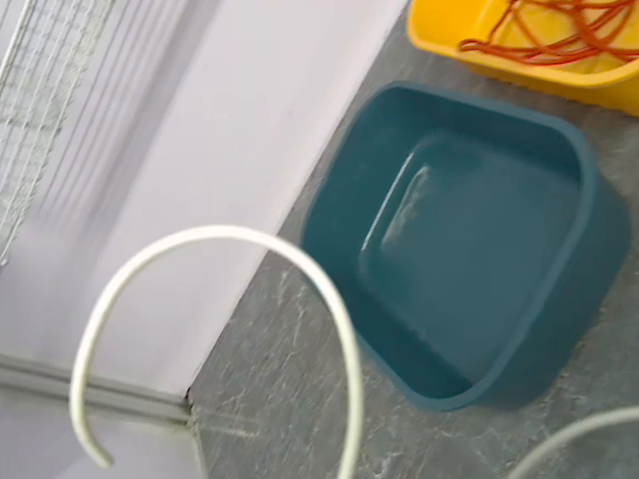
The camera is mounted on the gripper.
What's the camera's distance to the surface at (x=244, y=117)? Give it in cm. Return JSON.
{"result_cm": 62.6}
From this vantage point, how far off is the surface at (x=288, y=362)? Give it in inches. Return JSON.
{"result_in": 21.7}
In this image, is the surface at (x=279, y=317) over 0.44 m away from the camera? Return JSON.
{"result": true}
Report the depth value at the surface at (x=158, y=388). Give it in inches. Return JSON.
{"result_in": 29.3}
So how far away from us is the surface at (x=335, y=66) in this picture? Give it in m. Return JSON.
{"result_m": 0.632}
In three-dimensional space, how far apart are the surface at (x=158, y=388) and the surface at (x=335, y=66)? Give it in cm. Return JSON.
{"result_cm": 45.4}
